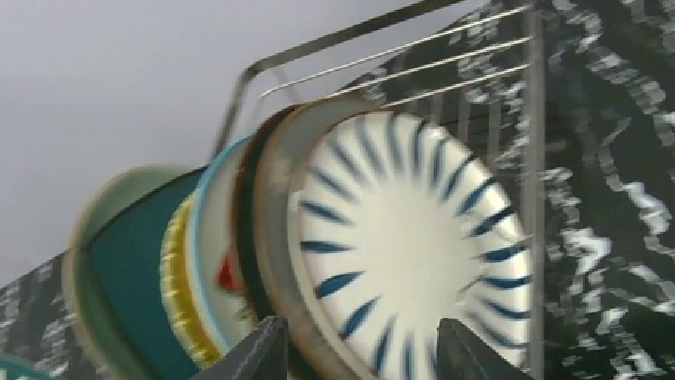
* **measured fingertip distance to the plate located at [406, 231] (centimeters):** 24.1
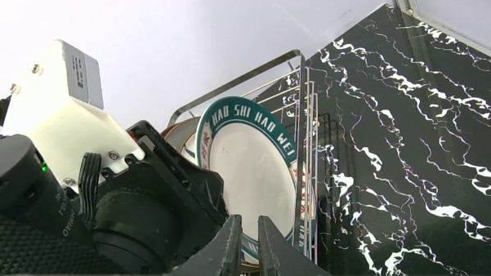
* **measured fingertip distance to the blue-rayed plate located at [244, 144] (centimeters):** 22.8
